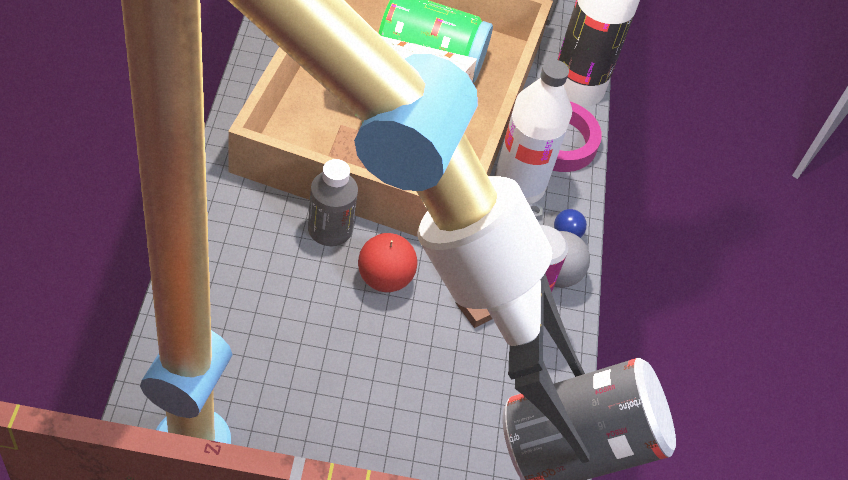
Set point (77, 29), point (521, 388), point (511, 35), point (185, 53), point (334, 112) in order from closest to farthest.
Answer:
point (185, 53), point (521, 388), point (334, 112), point (511, 35), point (77, 29)

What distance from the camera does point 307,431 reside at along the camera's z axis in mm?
1169

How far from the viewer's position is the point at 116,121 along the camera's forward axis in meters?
2.366

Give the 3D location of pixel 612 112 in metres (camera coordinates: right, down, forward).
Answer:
(0.437, -0.296, 2.581)

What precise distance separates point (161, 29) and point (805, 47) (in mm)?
2466

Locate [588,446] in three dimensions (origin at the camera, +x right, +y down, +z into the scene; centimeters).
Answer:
(11.7, 14.6, 78.8)

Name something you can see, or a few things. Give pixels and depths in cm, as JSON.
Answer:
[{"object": "bottle", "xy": [332, 204], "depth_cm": 125.4}]

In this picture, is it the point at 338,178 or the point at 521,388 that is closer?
the point at 521,388

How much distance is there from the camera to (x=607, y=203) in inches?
95.00

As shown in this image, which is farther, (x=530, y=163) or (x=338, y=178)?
(x=530, y=163)

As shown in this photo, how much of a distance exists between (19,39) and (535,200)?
154.6 cm

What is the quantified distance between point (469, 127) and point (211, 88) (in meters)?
1.150

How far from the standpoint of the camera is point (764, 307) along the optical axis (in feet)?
7.549

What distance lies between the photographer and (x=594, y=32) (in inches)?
55.32

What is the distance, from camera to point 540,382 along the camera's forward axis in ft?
2.353

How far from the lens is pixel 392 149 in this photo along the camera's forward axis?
0.671 m

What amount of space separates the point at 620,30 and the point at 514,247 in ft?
2.536

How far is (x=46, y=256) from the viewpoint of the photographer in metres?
2.143
